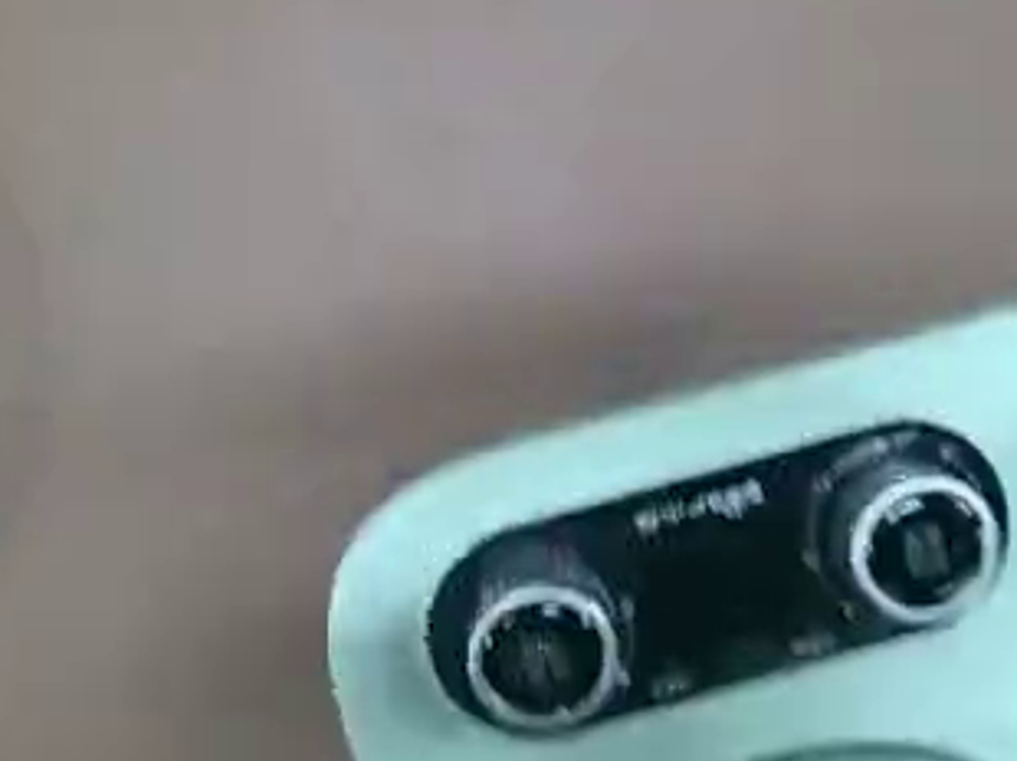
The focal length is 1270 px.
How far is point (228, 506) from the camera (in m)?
0.34
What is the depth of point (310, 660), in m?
0.34
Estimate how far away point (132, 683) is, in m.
0.34
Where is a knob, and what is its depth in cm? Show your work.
Location: (542, 631)
Edges: (544, 549), (544, 733)
Span in the image = 733 - 549 = 184 px
True span ~ 4.0 cm
Distance = focal length * true span / span in the image = 1270 * 4.0 / 184 = 27.6 cm
